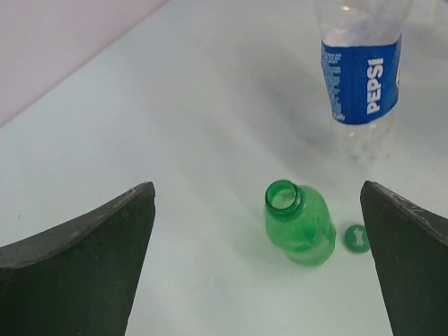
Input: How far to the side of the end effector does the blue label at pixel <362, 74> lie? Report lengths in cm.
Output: 8.2 centimetres to the right.
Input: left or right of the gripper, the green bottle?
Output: Right!
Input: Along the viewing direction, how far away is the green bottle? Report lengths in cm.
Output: Somewhere near 28.3 centimetres.
